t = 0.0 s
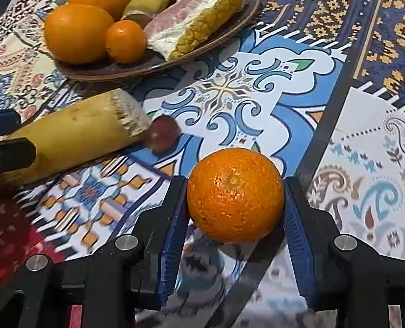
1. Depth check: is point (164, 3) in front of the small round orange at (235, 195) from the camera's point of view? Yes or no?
No
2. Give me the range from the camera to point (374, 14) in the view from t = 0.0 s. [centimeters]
19.3 centimetres
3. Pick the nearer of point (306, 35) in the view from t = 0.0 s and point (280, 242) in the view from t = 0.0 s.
Point (280, 242) in the view from t = 0.0 s
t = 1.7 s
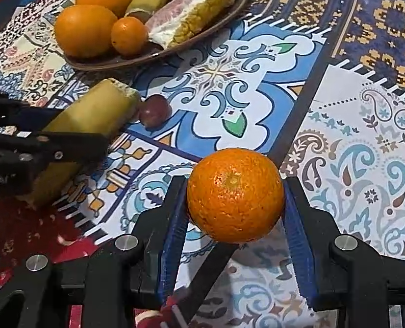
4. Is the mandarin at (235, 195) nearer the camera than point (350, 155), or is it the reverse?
The mandarin at (235, 195)
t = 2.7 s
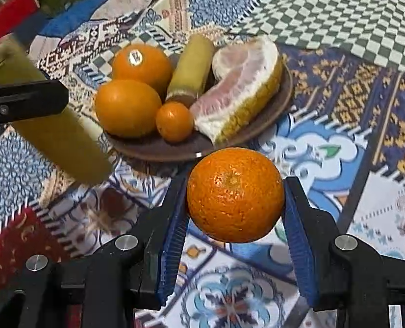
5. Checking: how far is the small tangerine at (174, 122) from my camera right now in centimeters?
24.9 centimetres
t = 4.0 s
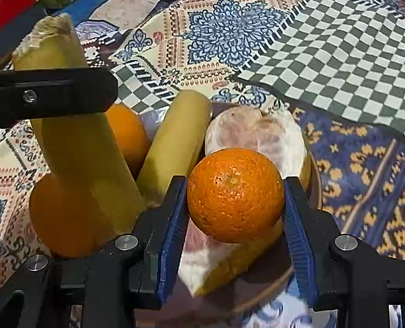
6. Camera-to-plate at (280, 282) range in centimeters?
14.5 centimetres
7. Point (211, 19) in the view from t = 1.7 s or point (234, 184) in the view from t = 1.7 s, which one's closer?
Point (234, 184) in the view from t = 1.7 s
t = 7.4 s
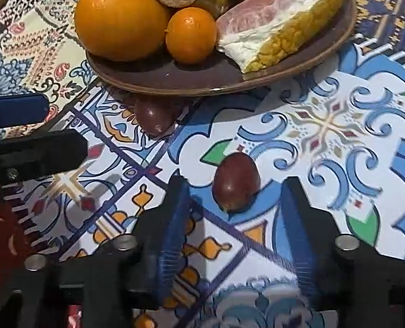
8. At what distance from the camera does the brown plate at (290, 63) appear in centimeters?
14.5 centimetres
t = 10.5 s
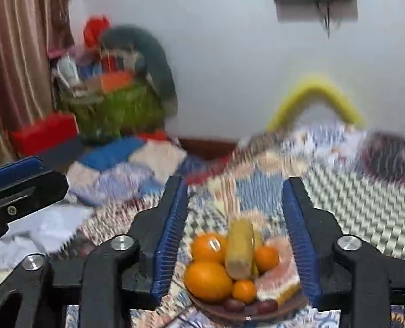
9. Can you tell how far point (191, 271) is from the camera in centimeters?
38.7 centimetres
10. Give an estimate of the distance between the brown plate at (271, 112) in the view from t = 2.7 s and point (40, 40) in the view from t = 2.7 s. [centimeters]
99.9 centimetres
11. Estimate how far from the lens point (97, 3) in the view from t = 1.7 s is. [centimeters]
26.0 centimetres
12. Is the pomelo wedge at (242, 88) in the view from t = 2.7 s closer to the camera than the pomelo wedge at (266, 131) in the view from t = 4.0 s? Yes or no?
No
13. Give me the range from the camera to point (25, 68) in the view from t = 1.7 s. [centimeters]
30.6 centimetres
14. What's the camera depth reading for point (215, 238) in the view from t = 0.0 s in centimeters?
10.8 centimetres
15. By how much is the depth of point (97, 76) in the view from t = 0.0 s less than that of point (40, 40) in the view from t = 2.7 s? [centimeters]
71.6 centimetres
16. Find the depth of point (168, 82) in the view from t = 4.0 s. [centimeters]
31.4 centimetres
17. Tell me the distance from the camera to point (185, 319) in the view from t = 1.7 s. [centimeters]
12.5 centimetres
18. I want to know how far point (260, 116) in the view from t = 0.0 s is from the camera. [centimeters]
16.8 centimetres
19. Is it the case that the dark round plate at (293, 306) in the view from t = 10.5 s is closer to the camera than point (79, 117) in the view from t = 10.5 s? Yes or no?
Yes
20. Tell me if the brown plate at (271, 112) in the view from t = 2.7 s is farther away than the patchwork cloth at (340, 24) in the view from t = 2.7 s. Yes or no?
No
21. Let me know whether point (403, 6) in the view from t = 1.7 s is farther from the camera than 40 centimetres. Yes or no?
No
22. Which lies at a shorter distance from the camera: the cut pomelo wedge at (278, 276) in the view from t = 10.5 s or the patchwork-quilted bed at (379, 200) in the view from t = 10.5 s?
The cut pomelo wedge
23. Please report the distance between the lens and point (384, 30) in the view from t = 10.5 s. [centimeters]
112.5 centimetres
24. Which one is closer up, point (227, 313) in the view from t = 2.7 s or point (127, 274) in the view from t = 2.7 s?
Point (127, 274) in the view from t = 2.7 s
